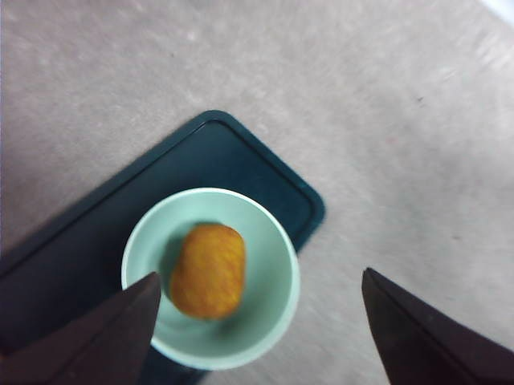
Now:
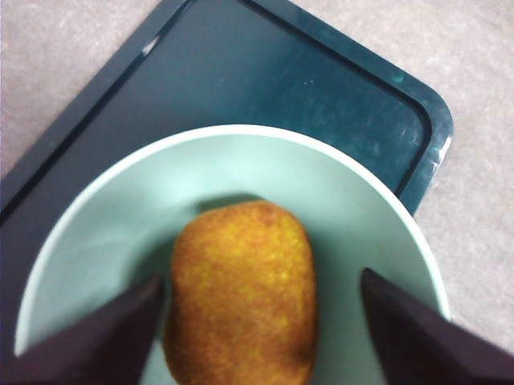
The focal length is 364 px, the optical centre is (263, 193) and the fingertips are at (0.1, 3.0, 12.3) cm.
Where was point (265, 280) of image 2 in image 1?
[224, 255]
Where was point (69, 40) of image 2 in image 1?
[135, 129]
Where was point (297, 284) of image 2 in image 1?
[238, 260]
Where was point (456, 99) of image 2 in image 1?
[331, 201]
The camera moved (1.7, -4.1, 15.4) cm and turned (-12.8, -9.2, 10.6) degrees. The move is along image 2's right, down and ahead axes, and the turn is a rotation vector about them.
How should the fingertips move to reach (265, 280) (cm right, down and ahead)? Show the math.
Match in image 1: (224, 255)
Lens distortion: small
With the camera's turn undone = (224, 255) rotated by (12.8, 9.2, -10.6) degrees = (287, 174)
Disparity in y = 174 - 280 = -106 px
Pixels from centre = 174 - 193 = -19 px
Depth = (focal length · move down - pixels from centre · move ahead) / disparity = (364 · (-4.1) - (-19) · 15.4) / (-106) = (-1492.4 - (-292.6)) / (-106) = -1199.8 / (-106) = 11.3 cm
Right of the camera = (x - centre x) · depth / focal length = (265 - 263) · 11.3 / 364 = 0.1 cm
Down from the camera = (y - centre y) · depth / focal length = (280 - 193) · 11.3 / 364 = 2.7 cm
Offset = (right, down, depth) - fingertips = (0.1, 2.7, 11.3) - (0.1, 3.0, 12.3) = (0.0, -0.3, -1.0) cm
Is that point where the fingertips would close? yes
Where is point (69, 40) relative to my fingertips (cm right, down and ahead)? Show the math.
Match in image 1: (135, 129)
Lens distortion: small
With the camera's turn undone = (135, 129) rotated by (12.8, 9.2, -10.6) degrees = (175, 66)
Disparity in x = 175 - 69 = 106 px
Pixels from centre = 175 - 263 = -88 px
Depth = (focal length · move right - pixels from centre · move ahead) / disparity = (364 · 1.7 - (-88) · 15.4) / 106 = (618.8 - (-1355.2)) / 106 = 1974 / 106 = 18.6 cm
Right of the camera = (x - centre x) · depth / focal length = (69 - 263) · 18.6 / 364 = -9.9 cm
Down from the camera = (y - centre y) · depth / focal length = (40 - 193) · 18.6 / 364 = -7.8 cm
Offset = (right, down, depth) - fingertips = (-9.9, -7.8, 18.6) - (0.1, 3.0, 12.3) = (-10.0, -10.8, 6.3) cm
Is that point where the fingertips would close? no
